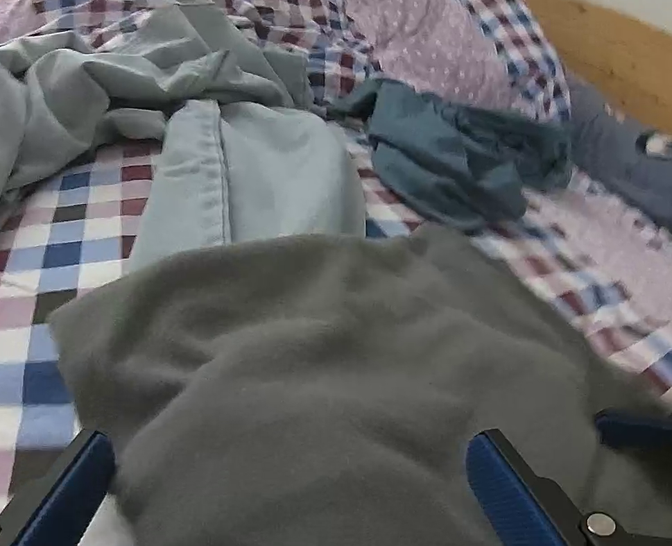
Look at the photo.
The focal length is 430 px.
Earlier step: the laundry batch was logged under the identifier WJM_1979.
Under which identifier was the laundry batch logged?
The laundry batch was logged under the identifier WJM_1979.

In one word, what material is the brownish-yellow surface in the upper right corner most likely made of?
Wood

Now find how far the grey fleece garment at (331, 387) is from the crumpled light blue garment at (53, 130). Round it.
12 inches.

camera to the checked bed sheet at (5, 331) distance pls
Round it.
6 inches.

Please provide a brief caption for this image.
Crumpled clothes before a robotic gripper

whether the crumpled light blue garment at (53, 130) is farther from the viewer than the grey fleece garment at (331, 387)
Yes.

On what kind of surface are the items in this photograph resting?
They are resting on fabric with a multicoloured checked pattern.

distance camera the spot at (605, 302)
Round it.
12 inches.

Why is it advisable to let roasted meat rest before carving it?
Resting helps the meat retain its juices when it is carved.

